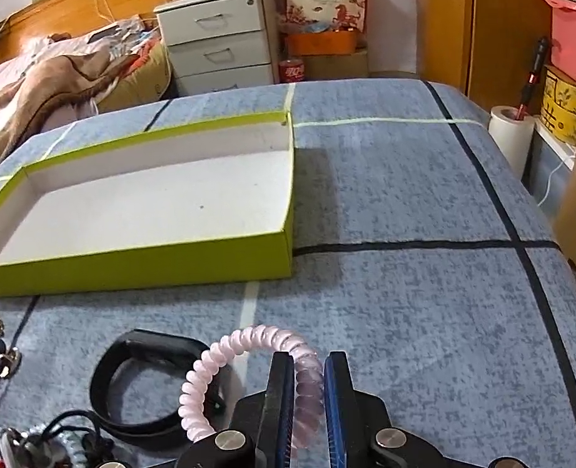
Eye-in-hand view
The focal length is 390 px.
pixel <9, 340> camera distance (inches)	7.7
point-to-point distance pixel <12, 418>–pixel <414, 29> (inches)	75.0
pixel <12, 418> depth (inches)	6.0
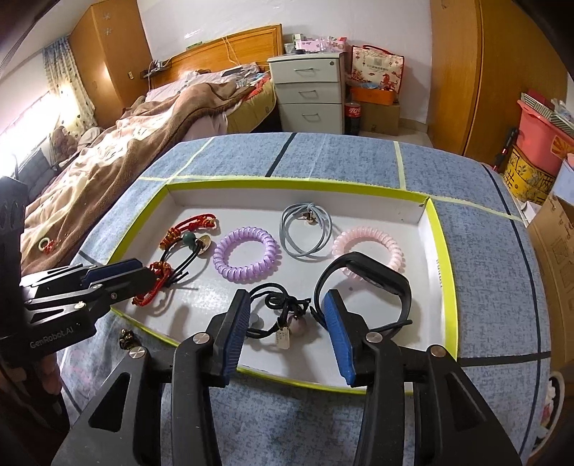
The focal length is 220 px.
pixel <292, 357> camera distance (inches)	5.0
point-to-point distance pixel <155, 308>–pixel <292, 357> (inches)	4.8
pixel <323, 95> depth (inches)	40.5
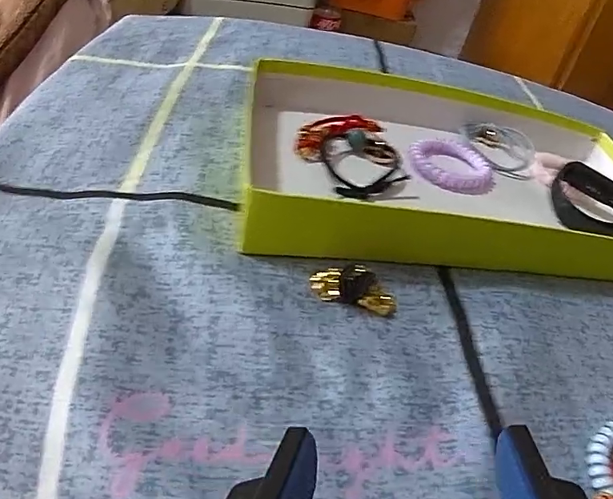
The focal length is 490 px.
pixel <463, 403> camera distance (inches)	6.8
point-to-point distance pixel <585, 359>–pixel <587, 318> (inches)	1.2
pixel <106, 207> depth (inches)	8.7
